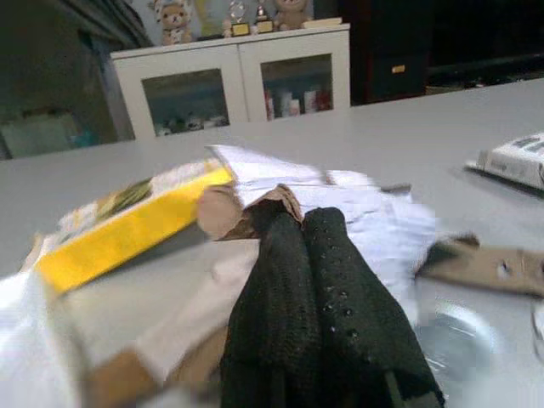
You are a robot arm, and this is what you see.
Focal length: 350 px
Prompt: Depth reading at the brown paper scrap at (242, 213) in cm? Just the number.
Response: 11.5

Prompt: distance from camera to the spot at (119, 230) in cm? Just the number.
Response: 28.0

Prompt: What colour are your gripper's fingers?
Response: Black

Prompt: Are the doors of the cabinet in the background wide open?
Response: No, they're closed.

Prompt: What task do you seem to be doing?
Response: You seem to be picking up scraps of paper and other litter from a table.

